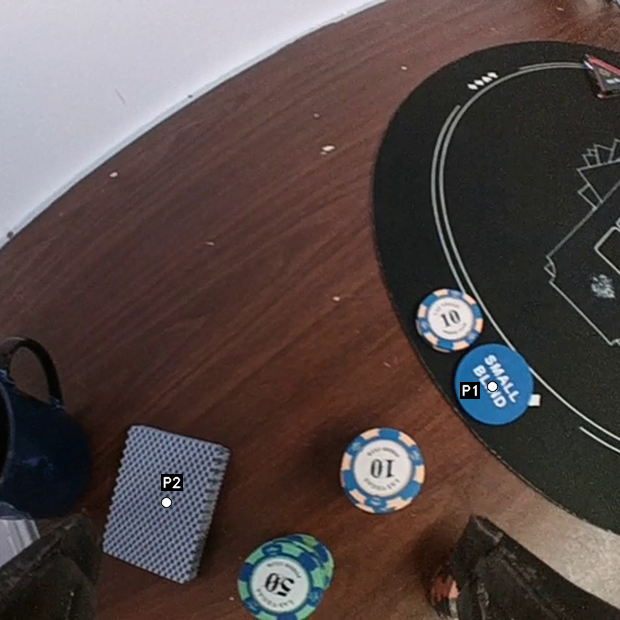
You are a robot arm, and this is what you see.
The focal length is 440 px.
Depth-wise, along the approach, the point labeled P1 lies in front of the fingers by 0.132 metres.
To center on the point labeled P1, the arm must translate right.
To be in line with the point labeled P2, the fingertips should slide 0.065 metres to the left.
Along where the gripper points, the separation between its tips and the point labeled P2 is 0.109 metres.
